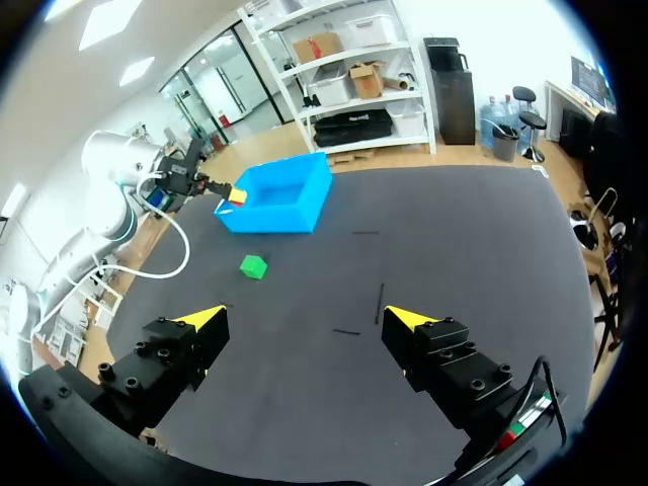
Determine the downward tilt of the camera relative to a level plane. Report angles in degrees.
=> 47
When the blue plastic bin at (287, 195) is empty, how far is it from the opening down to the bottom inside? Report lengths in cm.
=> 7.1
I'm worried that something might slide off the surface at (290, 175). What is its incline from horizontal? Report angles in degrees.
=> 85
